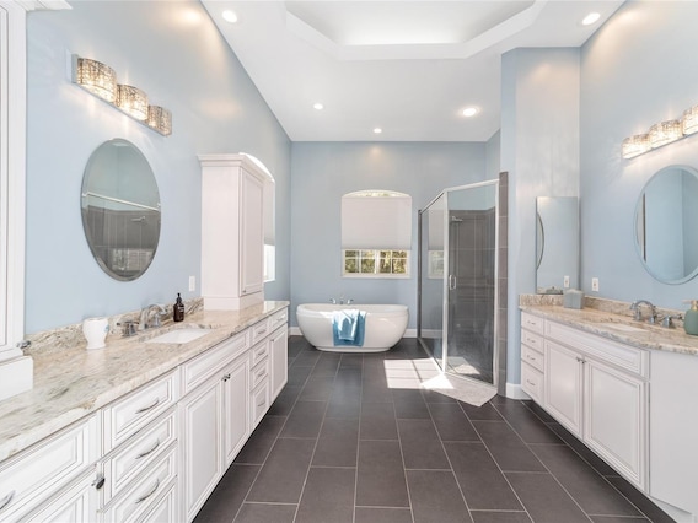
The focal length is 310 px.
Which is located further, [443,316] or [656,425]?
[443,316]

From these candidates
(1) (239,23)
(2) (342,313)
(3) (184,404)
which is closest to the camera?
(3) (184,404)

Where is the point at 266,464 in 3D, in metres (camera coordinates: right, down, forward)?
(-0.52, 1.31, 2.03)

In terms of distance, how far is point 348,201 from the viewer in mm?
5301

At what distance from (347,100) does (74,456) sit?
4.04 metres

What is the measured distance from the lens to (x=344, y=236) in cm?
531

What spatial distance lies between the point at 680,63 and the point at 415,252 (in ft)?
11.8

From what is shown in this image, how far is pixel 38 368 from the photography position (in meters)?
1.24

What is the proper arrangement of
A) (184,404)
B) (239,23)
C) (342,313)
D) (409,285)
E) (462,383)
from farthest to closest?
(409,285) > (342,313) > (462,383) > (239,23) > (184,404)

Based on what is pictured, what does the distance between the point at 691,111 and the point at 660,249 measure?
89 cm

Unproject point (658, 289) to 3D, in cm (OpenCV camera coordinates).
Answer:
(218, 20, 207)

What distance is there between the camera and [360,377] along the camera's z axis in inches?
137

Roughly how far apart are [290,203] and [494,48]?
357 cm

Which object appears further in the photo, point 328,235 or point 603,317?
point 328,235

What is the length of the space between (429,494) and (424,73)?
372 cm

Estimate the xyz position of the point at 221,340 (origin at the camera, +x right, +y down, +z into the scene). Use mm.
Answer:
(-682, 431, 1728)

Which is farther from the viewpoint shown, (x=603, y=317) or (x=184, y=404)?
(x=603, y=317)

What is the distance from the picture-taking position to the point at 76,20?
1512 mm

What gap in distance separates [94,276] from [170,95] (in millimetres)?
1362

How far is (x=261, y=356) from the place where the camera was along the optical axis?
237cm

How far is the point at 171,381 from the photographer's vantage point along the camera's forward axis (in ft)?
4.40

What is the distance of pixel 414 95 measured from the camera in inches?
148

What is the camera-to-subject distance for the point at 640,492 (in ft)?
5.53
